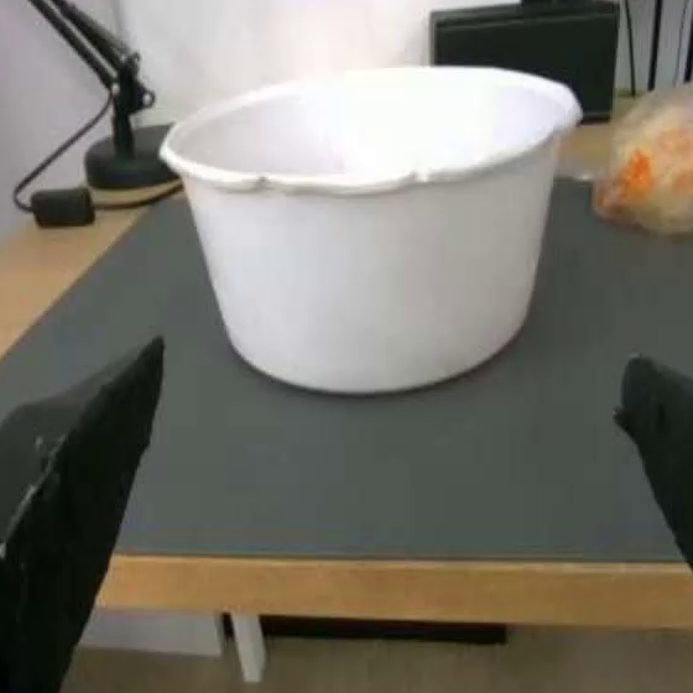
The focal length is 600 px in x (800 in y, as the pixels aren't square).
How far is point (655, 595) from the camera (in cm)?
22.0
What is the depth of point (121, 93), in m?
0.660
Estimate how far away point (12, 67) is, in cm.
82.5
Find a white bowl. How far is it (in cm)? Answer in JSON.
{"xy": [368, 203], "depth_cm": 24.9}
